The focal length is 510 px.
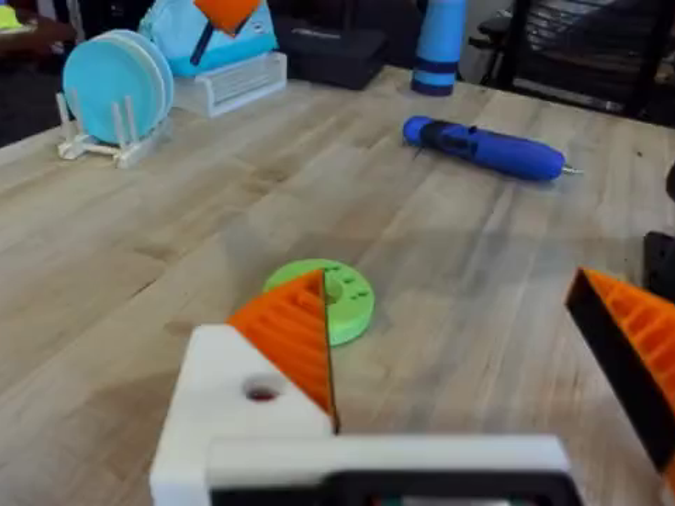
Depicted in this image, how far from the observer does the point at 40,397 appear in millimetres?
331

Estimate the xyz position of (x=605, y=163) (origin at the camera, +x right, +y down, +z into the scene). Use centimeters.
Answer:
(36.6, -12.2, 70.4)

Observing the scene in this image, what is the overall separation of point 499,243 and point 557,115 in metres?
0.432

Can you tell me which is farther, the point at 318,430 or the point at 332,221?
the point at 332,221

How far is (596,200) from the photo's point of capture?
61.5cm

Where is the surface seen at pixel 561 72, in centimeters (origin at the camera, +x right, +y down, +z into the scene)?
(73.2, -59.0, 168.5)

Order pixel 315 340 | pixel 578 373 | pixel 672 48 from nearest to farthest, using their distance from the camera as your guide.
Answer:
pixel 315 340, pixel 578 373, pixel 672 48

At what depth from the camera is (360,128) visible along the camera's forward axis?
0.732m

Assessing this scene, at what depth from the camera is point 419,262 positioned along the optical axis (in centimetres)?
48.6

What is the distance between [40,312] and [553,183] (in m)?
0.575

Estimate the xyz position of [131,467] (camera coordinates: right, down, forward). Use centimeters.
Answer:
(-12.1, 12.6, 29.8)

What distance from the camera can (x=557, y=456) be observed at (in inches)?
4.98

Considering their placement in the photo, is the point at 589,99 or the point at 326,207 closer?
the point at 326,207

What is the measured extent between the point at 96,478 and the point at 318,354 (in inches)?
7.73

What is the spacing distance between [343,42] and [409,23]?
40.98 inches

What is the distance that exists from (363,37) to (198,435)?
0.888 m

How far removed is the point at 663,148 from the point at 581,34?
3.410 ft

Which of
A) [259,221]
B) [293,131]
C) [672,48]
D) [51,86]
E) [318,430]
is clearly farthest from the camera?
[51,86]

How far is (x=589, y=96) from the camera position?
65.76 inches

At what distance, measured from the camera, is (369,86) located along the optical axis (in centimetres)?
88.4

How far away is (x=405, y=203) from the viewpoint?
57.2 centimetres

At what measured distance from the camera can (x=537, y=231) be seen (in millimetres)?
548
